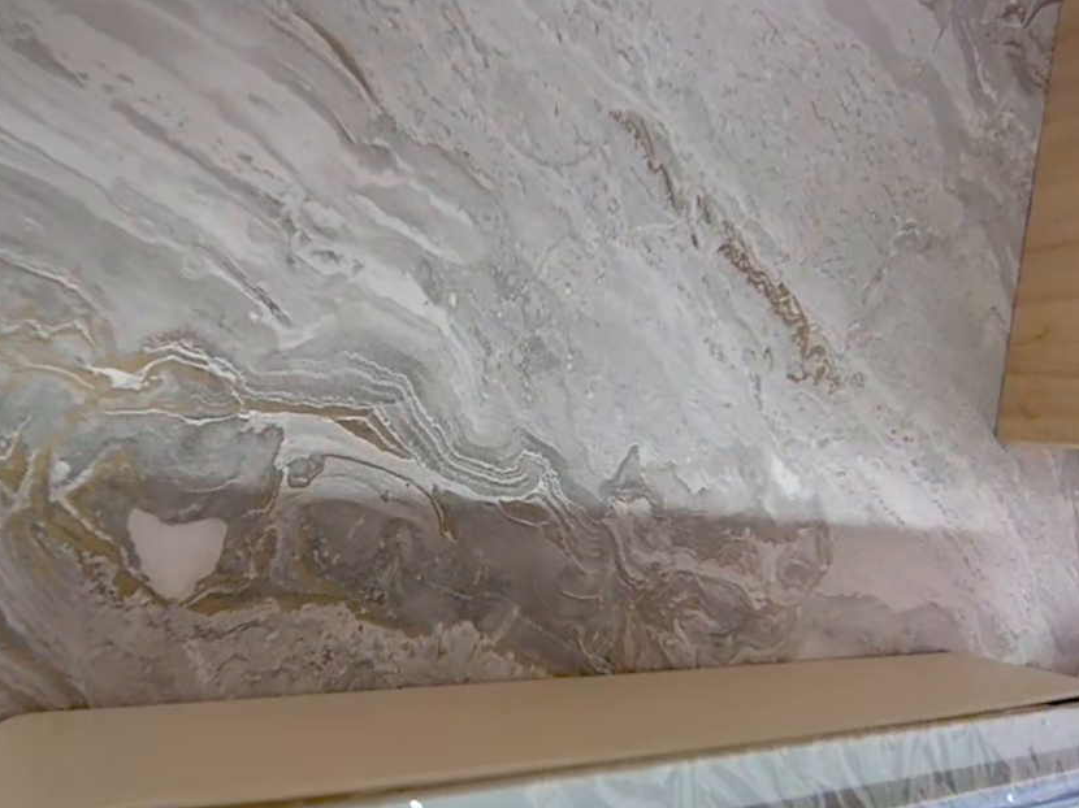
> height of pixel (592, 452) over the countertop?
Its height is 0.0 inches.
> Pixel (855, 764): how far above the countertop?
It's 2.4 inches up.
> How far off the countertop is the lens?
The camera is at 7.8 inches.
